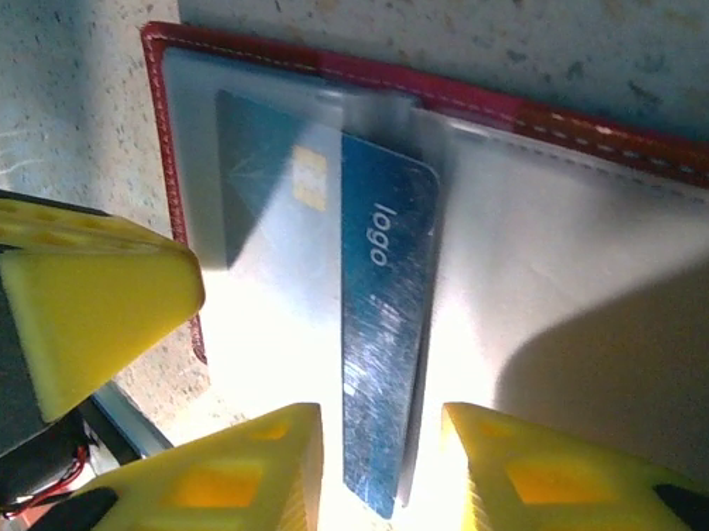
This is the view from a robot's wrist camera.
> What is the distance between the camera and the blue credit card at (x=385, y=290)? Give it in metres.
0.102
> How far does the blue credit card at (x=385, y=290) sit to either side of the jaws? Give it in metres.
0.001 to the right
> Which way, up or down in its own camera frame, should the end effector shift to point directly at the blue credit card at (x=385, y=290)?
up
